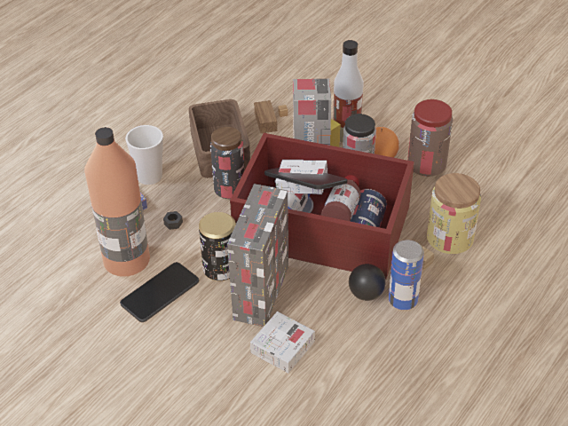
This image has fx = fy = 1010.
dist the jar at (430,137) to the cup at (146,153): 0.56 meters.
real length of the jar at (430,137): 0.16 meters.
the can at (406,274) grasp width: 0.05 meters.
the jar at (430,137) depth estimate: 1.97 meters.
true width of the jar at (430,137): 0.08 meters.
